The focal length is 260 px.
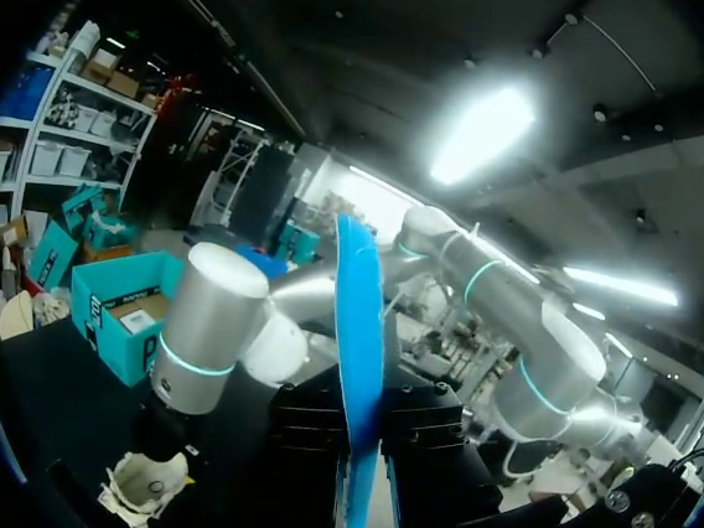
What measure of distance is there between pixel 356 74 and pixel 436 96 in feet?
4.152

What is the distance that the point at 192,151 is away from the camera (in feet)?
11.753

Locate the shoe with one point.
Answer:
[148, 481]

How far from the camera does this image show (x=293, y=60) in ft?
9.991

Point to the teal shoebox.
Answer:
[115, 304]

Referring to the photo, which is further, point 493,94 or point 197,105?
point 197,105

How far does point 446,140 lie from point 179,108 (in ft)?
13.786

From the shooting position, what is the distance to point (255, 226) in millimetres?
1820

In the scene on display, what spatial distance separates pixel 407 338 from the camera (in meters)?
3.768

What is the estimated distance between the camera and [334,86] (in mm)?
3625

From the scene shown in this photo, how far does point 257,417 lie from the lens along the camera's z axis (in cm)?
55.5

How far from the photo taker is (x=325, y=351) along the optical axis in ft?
4.187

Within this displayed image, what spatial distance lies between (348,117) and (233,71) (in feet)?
7.974

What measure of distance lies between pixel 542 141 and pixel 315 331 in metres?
2.996

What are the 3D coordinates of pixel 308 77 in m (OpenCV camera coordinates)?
(-0.779, -3.137, 3.556)

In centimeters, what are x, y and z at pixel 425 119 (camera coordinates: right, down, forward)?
(105.5, -212.7, 332.0)

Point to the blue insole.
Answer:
[360, 360]

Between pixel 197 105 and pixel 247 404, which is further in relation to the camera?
pixel 197 105

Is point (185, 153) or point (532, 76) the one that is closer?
point (532, 76)

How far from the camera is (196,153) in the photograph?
365.5 centimetres
